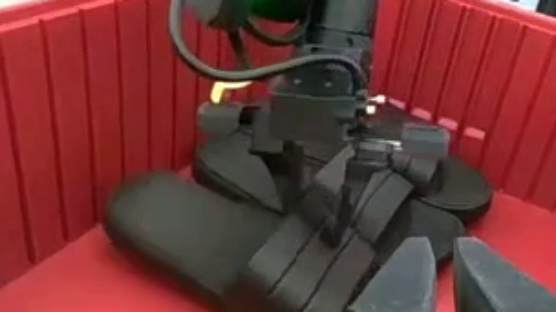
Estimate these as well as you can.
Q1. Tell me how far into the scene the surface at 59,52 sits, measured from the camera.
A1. 421 mm

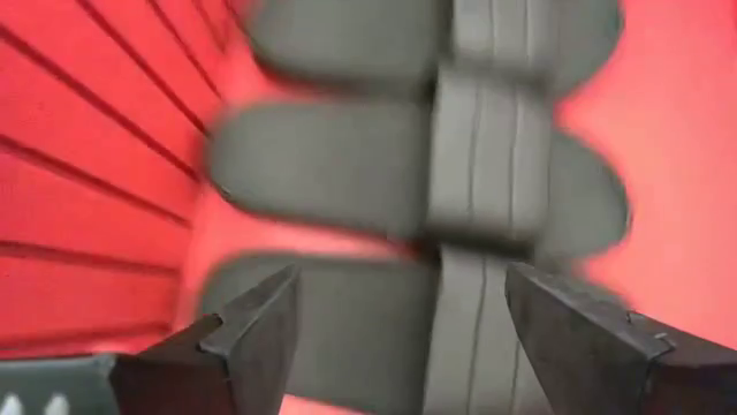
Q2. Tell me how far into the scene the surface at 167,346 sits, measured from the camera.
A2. 62 mm

